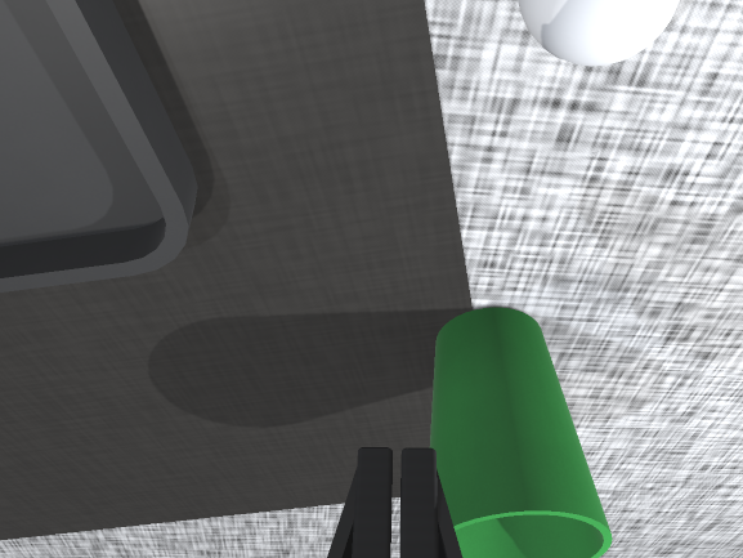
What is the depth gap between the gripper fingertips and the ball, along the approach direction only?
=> Approx. 3.5 in.
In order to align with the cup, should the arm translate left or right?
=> Looks like right.
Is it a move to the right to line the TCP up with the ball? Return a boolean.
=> true
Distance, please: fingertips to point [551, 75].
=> It measures 5.4 in.
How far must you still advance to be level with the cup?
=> 2.4 in in the pointing direction.
